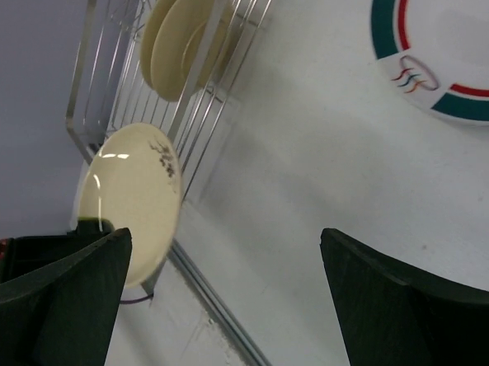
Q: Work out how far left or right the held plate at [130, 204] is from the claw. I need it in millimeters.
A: 95mm left
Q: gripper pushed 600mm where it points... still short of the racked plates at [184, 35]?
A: no
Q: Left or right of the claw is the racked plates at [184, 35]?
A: left
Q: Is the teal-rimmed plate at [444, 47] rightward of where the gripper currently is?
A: yes
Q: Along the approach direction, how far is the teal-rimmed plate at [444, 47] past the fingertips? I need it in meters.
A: 0.182m
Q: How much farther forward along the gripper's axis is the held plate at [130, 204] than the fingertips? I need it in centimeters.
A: 12.0cm
